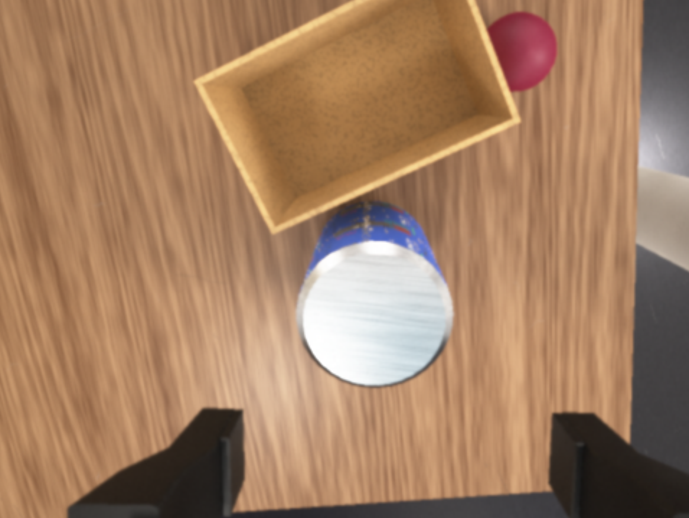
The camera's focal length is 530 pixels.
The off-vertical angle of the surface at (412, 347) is 90 degrees.
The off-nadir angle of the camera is 17 degrees.
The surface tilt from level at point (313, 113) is 0 degrees.
